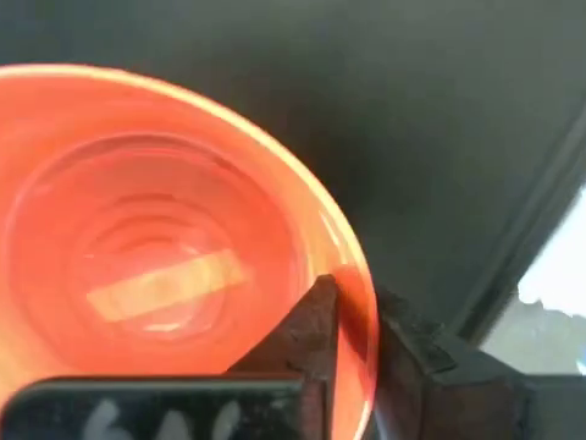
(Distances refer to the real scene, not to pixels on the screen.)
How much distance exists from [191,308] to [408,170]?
8.6 centimetres

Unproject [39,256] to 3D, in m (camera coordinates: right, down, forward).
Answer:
(-0.078, 0.011, 0.126)

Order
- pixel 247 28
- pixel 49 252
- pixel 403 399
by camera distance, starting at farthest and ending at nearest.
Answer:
pixel 49 252
pixel 247 28
pixel 403 399

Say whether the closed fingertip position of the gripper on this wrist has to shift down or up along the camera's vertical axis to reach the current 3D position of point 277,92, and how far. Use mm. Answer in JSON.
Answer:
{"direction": "up", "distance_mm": 55}

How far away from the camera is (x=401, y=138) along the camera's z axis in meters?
0.116

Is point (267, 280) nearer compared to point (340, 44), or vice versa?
point (340, 44)

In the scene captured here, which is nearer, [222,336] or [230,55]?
[230,55]

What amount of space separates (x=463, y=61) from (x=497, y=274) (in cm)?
7.5

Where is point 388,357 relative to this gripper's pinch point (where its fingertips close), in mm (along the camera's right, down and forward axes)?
(2, 5, -37)

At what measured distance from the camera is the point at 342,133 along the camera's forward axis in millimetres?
115

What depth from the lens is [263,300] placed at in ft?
0.439

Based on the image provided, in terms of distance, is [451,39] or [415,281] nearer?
[451,39]

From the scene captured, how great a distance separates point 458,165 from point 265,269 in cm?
7.0

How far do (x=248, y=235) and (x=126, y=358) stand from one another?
0.060 m

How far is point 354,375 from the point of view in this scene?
3.49 inches

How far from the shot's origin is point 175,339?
0.138 m

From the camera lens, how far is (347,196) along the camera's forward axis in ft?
0.401

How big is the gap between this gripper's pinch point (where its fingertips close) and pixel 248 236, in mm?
40

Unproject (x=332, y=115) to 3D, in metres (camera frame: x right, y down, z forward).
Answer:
(0.011, -0.030, 0.112)

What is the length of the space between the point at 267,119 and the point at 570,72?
9.1 cm

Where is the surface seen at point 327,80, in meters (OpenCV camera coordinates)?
(0.010, -0.038, 0.108)

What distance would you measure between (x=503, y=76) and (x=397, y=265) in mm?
66

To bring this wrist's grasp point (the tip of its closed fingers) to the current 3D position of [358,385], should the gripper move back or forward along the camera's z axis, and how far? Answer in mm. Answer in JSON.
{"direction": "back", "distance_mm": 22}

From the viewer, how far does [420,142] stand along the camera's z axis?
0.384ft

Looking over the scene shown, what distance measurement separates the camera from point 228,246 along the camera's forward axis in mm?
133

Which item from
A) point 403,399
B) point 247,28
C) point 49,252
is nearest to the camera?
point 403,399

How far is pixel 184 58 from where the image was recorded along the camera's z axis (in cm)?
10.4
